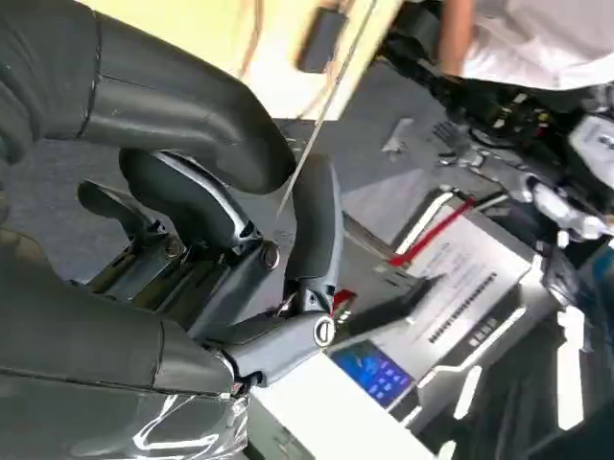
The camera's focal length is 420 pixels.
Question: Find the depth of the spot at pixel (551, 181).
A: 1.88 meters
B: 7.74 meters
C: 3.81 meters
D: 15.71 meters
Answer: A

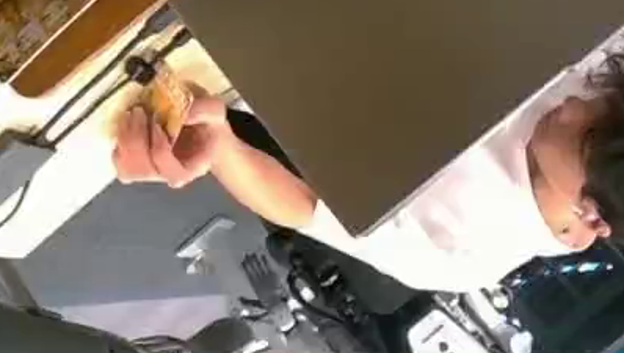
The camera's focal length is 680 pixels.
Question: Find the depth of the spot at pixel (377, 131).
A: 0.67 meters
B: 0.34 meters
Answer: B

